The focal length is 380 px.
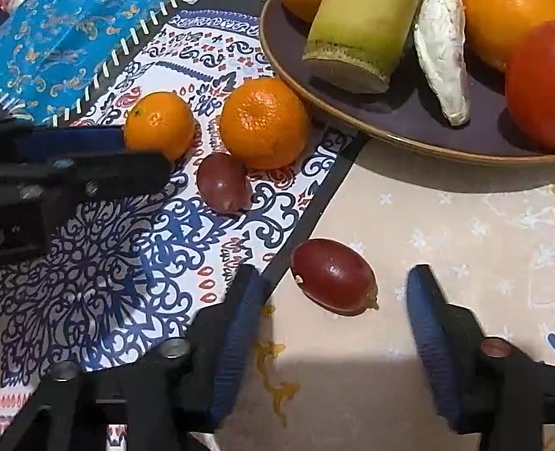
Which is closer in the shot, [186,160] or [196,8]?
[186,160]

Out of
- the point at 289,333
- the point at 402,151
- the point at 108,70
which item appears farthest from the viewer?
the point at 108,70

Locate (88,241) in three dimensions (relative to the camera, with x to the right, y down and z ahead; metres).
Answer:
(-0.086, 0.009, 0.158)

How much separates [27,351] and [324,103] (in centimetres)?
15.9

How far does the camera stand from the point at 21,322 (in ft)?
0.46

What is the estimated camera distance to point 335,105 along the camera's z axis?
13.0 cm

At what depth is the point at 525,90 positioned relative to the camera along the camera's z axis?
0.322 ft

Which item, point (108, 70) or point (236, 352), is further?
point (108, 70)

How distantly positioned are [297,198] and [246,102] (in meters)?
0.04

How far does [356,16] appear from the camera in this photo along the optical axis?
0.11 meters

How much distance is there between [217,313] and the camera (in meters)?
0.10

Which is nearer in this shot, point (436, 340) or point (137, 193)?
point (436, 340)

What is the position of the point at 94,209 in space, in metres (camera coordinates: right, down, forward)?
(-0.089, -0.006, 0.168)

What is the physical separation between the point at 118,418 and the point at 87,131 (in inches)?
5.19

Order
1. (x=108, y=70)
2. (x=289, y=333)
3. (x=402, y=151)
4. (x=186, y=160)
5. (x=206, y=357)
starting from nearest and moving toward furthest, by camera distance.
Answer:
1. (x=206, y=357)
2. (x=289, y=333)
3. (x=402, y=151)
4. (x=186, y=160)
5. (x=108, y=70)

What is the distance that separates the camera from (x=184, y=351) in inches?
3.23

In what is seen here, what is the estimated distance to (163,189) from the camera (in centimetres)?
16.1

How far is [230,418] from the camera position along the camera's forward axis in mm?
108

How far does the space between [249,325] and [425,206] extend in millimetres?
74

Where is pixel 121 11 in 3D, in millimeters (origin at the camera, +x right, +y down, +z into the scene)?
(-129, -161, 247)

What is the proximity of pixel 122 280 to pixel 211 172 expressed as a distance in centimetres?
5.6

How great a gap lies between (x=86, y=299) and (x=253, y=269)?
79 mm

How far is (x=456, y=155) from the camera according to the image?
11.0cm
